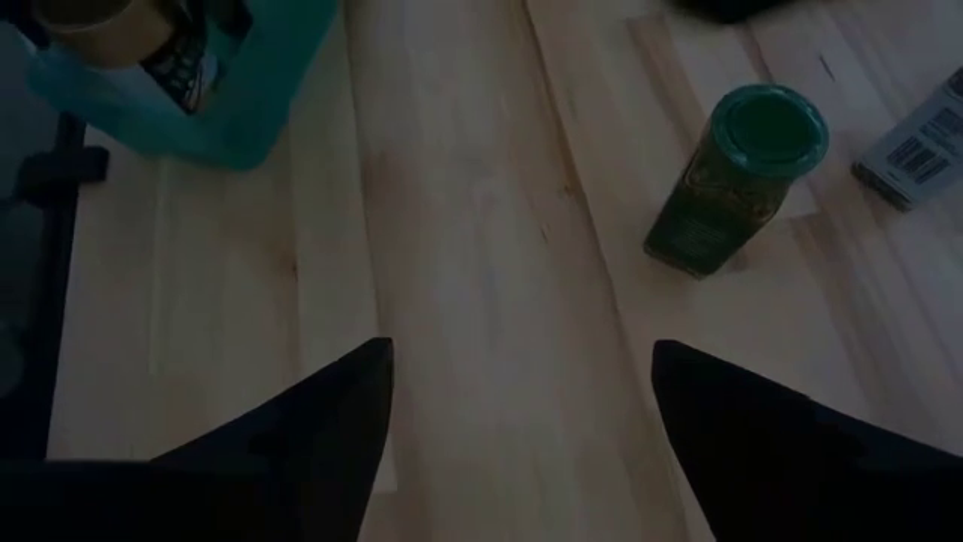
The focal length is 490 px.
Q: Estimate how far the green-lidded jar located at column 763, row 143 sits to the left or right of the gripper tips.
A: Right: 9.9 centimetres
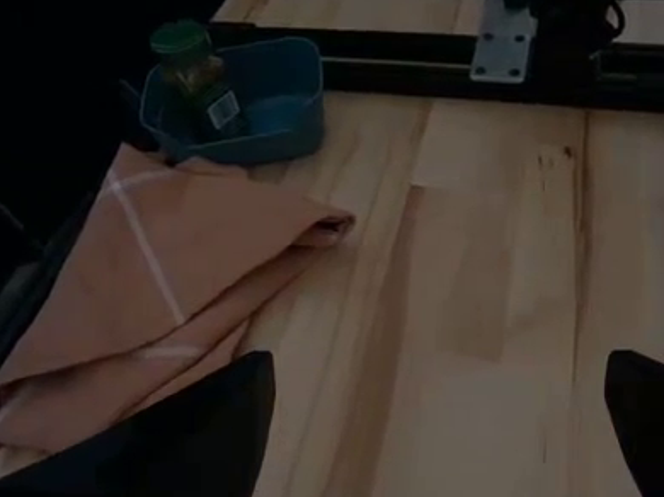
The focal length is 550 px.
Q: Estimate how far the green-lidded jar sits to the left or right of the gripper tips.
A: Left: 17.4 centimetres
